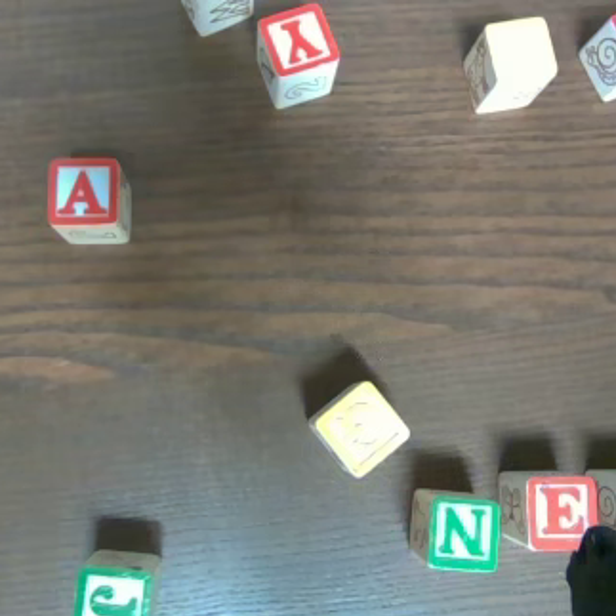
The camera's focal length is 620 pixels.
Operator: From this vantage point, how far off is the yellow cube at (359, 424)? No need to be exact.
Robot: From where the picture was taken, the yellow cube at (359, 424) is about 26 centimeters away.
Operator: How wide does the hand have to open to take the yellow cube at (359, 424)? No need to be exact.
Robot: Measured across, the yellow cube at (359, 424) comes to 3 centimeters.
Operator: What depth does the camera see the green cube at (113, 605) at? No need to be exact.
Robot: Along the camera's viewing axis, the green cube at (113, 605) is 25 centimeters out.
